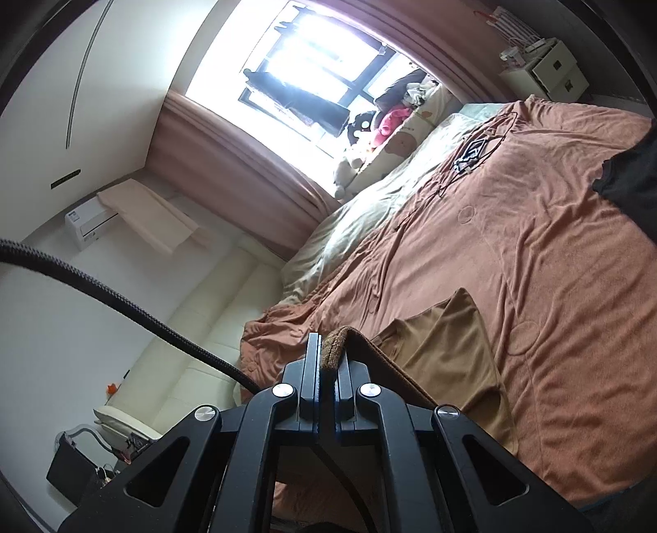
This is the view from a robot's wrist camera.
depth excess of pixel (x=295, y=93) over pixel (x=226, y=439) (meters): 1.48
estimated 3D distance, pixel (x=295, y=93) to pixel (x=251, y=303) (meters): 1.53
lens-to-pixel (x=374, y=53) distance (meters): 1.51
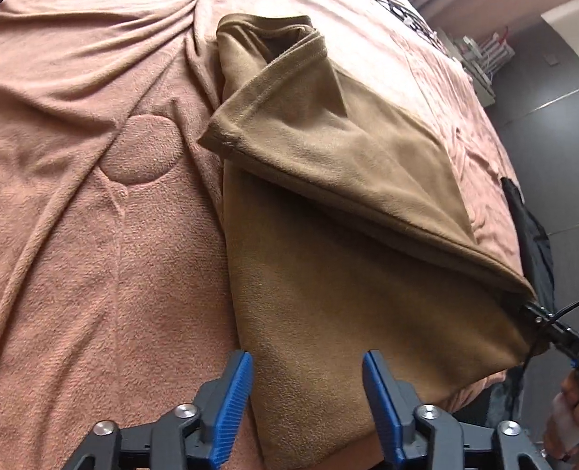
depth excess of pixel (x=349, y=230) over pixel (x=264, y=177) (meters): 0.03
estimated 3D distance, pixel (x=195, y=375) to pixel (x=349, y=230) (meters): 0.12
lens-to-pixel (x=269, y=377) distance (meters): 0.12
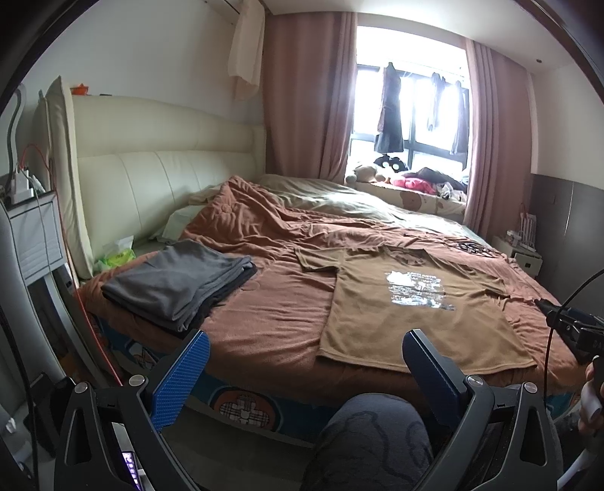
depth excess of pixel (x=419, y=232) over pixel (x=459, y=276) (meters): 0.47
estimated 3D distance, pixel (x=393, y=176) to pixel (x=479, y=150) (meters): 0.90
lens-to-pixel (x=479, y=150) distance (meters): 1.36
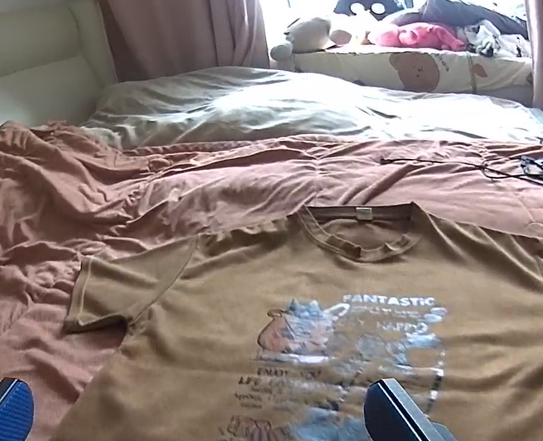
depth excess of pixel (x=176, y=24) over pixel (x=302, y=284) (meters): 1.01
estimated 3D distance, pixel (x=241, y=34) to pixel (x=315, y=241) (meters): 1.19
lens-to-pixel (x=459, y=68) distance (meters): 1.36
